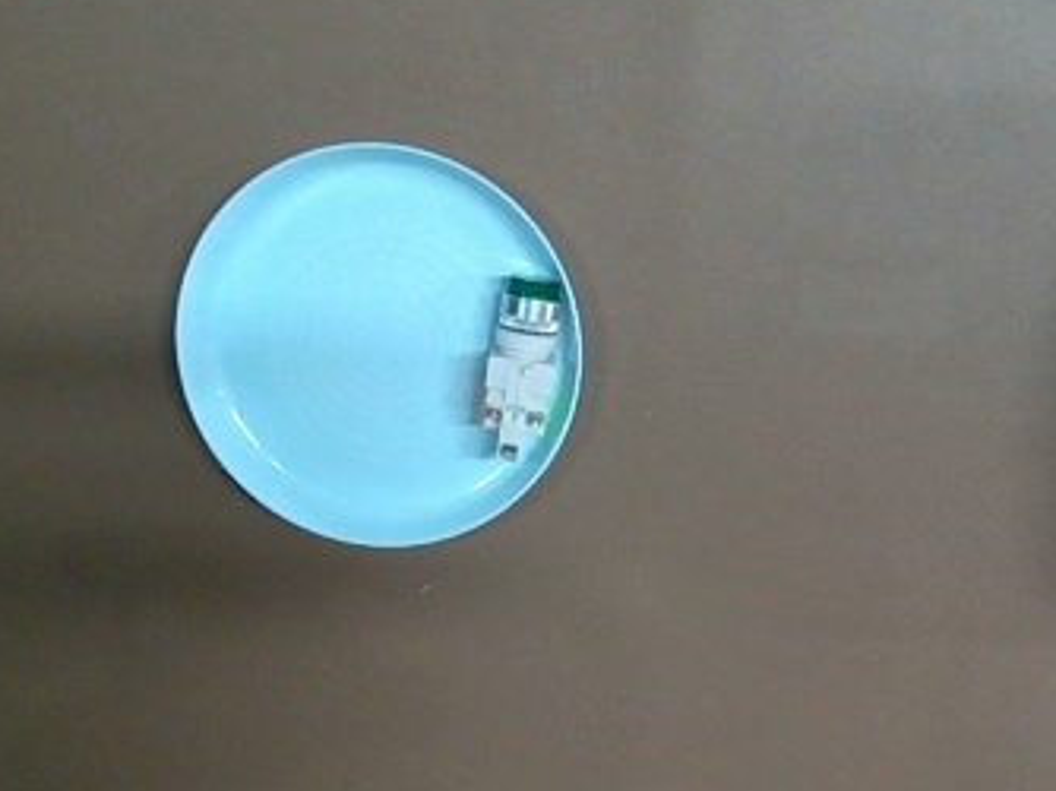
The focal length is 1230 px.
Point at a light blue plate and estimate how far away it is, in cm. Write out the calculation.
Location: (339, 289)
Edges: (178, 344), (580, 344)
Apparent size = 580 - 178 = 402 px
Real size: about 18.4 cm
Distance from the camera = focal length * real size / apparent size = 1230 * 18.4 / 402 = 56.3 cm
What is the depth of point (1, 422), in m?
0.59
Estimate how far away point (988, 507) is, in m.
0.60
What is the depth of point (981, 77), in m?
0.53
